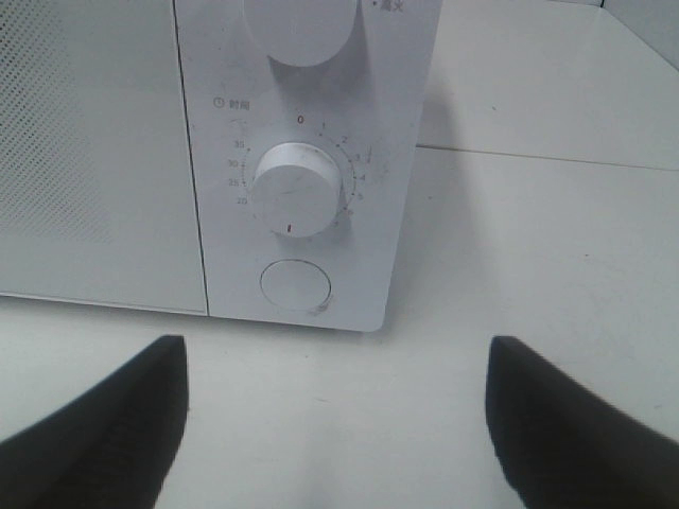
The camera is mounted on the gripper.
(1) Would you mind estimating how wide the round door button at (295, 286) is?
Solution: Around 3.5 cm.
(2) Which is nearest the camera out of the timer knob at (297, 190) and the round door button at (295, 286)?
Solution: The timer knob.
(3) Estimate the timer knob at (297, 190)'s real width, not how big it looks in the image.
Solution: Around 3.6 cm.
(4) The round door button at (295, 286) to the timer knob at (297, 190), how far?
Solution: Around 7.0 cm.
